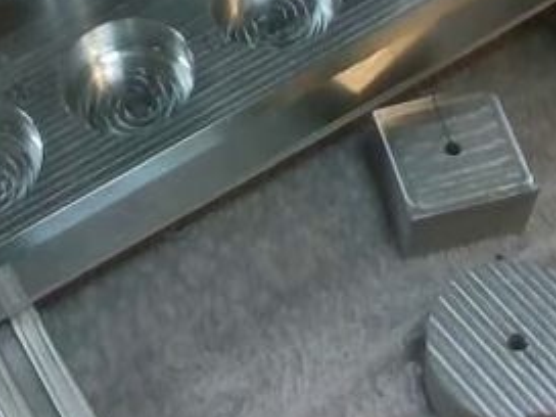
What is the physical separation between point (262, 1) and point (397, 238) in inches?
3.37

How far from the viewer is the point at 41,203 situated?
35.1 cm

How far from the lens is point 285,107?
1.212 ft

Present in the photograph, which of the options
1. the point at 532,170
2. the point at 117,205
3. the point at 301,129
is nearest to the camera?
the point at 117,205

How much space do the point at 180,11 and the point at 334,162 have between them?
0.077 meters

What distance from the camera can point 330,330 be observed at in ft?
1.279

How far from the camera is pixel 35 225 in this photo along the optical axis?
348 millimetres

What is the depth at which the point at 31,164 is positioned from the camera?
1.174 feet

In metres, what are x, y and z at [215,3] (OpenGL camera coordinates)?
(-0.019, 0.063, -0.378)

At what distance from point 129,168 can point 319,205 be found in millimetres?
79

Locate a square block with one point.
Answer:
[454,168]

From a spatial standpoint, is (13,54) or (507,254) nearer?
(13,54)

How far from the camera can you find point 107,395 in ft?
1.260

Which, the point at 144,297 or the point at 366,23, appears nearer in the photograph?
the point at 366,23

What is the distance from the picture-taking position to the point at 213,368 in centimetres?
38.6

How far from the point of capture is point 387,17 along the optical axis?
0.371 metres

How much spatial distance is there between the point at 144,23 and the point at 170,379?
0.360 feet

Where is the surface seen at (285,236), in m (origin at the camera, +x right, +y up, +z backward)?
(0.002, -0.009, -0.405)

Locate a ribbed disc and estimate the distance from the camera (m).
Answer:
(514,342), 0.357 m
